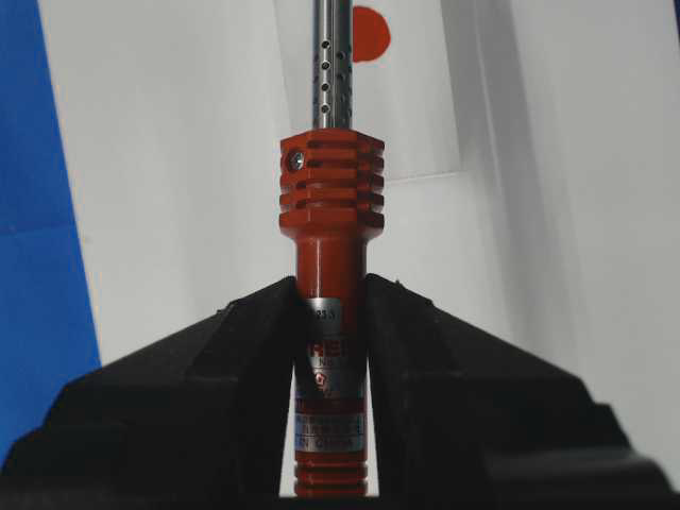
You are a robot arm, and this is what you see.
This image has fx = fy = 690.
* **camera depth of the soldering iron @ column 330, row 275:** 0.153 m
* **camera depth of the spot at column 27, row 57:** 0.254 m
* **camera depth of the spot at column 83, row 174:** 0.250 m
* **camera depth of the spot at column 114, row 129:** 0.248 m
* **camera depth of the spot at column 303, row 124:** 0.228 m
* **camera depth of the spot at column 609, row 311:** 0.240 m
